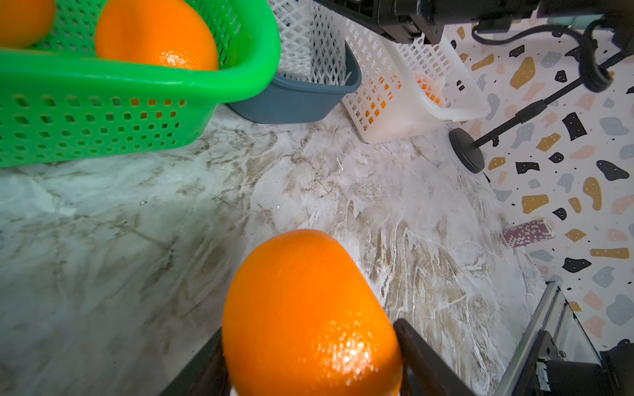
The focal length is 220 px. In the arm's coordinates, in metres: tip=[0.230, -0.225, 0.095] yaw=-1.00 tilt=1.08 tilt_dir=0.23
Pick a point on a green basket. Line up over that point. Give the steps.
Green basket: pixel (82, 106)
Spot straight below the gripper: (313, 331)
Error right in the image ≈ -0.109 m
Error up in the image ≈ 0.082 m
Image right, in the arm's axes = (cos(yaw), sin(yaw)) = (cos(-1.00), sin(-1.00)) = (0.540, -0.841)
Image up, in the arm's axes = (-sin(yaw), cos(yaw)) = (0.841, 0.540)
Move = error right × image right + error up × image up = -0.109 × (0.540, -0.841) + 0.082 × (0.841, 0.540) = (0.010, 0.136) m
Target = tip + move = (0.230, -0.225) + (0.010, 0.136) = (0.240, -0.089) m
Distance to move = √(0.010² + 0.136²) = 0.136 m
Lined up before moving (within 0.02 m)? 0.136 ≥ 0.02, so no
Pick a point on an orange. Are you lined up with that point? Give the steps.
Orange: pixel (309, 336)
Spot straight below the gripper: (313, 331)
Error right in the image ≈ -0.018 m
Error up in the image ≈ -0.002 m
Image right, in the arm's axes = (cos(yaw), sin(yaw)) = (cos(-1.00), sin(-1.00)) = (0.540, -0.841)
Image up, in the arm's axes = (-sin(yaw), cos(yaw)) = (0.841, 0.540)
Move = error right × image right + error up × image up = -0.018 × (0.540, -0.841) + (-0.002) × (0.841, 0.540) = (-0.011, 0.014) m
Target = tip + move = (0.230, -0.225) + (-0.011, 0.014) = (0.219, -0.211) m
Distance to move = √((-0.011)² + 0.014²) = 0.018 m
Lined up (within 0.02 m)? 0.018 < 0.02, so yes
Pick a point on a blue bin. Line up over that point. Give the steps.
Blue bin: pixel (291, 102)
Spot straight below the gripper: (313, 331)
Error right in the image ≈ -0.002 m
Error up in the image ≈ 0.176 m
Image right, in the arm's axes = (cos(yaw), sin(yaw)) = (cos(-1.00), sin(-1.00)) = (0.540, -0.841)
Image up, in the arm's axes = (-sin(yaw), cos(yaw)) = (0.841, 0.540)
Move = error right × image right + error up × image up = -0.002 × (0.540, -0.841) + 0.176 × (0.841, 0.540) = (0.147, 0.097) m
Target = tip + move = (0.230, -0.225) + (0.147, 0.097) = (0.377, -0.128) m
Distance to move = √(0.147² + 0.097²) = 0.176 m
Lined up before moving (within 0.02 m)? 0.176 ≥ 0.02, so no
